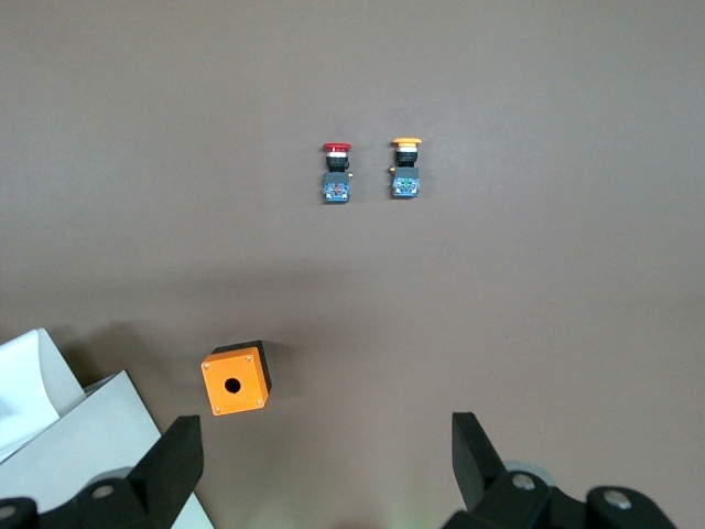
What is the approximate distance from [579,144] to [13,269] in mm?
823

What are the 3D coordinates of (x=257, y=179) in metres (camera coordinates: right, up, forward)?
(-0.136, 0.121, 0.593)

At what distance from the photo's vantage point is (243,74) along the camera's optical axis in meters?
0.571

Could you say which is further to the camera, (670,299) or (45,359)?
(670,299)

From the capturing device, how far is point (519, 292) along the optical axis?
2.042ft

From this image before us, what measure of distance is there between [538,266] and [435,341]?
18.4cm

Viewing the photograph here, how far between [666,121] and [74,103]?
816 millimetres

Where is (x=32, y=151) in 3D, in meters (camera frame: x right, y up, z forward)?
(-0.445, 0.158, 0.582)

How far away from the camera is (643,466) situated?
2.191 ft

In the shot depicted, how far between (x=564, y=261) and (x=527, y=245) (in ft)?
0.202

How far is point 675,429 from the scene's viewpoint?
0.658 meters

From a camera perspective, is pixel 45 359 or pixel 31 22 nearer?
pixel 45 359

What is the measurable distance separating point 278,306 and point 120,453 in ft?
0.898

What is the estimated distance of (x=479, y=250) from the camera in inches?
24.09

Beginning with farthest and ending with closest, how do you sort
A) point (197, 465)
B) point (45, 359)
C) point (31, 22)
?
point (31, 22), point (45, 359), point (197, 465)

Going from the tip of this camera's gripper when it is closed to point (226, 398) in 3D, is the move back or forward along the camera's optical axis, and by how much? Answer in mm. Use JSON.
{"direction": "forward", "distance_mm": 412}

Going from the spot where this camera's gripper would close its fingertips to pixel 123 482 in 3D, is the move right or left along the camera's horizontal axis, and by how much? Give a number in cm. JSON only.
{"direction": "left", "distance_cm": 4.7}

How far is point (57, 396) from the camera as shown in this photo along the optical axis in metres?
0.508

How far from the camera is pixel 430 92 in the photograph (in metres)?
0.577

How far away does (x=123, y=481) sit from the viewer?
106 mm

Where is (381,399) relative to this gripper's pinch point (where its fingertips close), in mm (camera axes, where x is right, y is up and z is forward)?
(51, -142, 482)

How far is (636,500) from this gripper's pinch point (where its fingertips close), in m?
0.102

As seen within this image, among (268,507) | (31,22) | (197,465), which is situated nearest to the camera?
(197,465)

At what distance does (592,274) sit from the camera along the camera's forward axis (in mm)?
619

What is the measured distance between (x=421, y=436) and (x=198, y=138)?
547 millimetres

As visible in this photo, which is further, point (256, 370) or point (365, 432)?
point (365, 432)

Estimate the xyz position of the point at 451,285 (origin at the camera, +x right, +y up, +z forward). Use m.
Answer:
(0.139, -0.029, 0.620)
